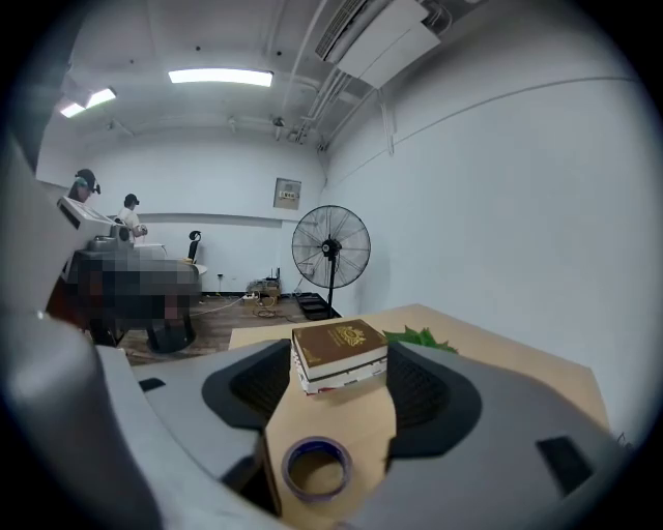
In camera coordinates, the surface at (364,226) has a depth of 1.30 m.
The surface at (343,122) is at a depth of 1.85 m.
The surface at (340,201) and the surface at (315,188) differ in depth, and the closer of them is the surface at (340,201).
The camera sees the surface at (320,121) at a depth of 1.89 m.
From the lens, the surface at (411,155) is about 1.07 m away.
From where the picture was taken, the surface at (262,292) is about 2.38 m away.
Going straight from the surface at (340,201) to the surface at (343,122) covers 1.25 m.
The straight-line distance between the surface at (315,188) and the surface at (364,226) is 1.86 m.
